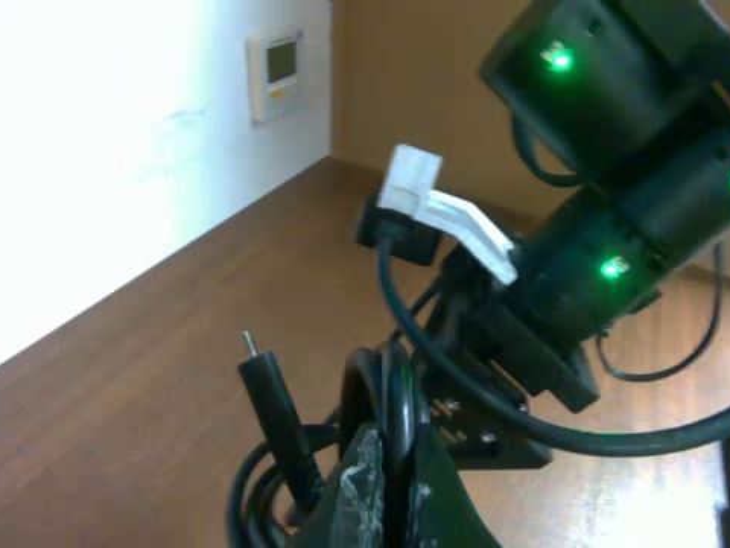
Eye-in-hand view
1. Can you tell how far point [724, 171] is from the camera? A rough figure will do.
17 centimeters
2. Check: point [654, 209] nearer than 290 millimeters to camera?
yes
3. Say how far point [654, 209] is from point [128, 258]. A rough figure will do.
64 centimeters
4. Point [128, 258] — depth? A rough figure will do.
67 centimeters
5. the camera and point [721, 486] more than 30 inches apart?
no
